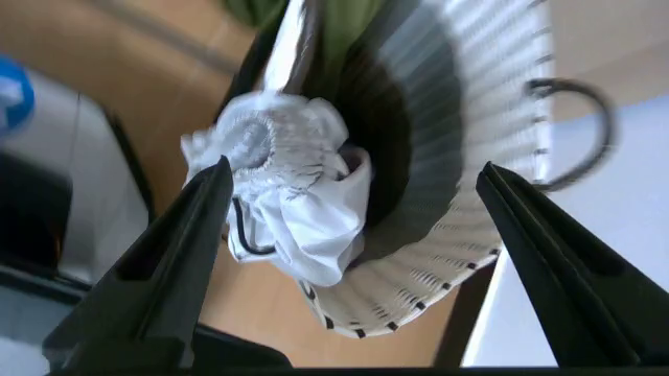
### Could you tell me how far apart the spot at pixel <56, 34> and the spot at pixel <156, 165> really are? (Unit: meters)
0.282 meters

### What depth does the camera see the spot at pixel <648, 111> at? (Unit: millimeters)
656 millimeters

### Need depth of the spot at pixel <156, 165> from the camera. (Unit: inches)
25.1 inches

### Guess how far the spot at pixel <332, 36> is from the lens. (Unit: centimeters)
32.9 centimeters

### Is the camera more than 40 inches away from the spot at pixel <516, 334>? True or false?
false

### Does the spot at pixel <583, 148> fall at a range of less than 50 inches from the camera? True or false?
true

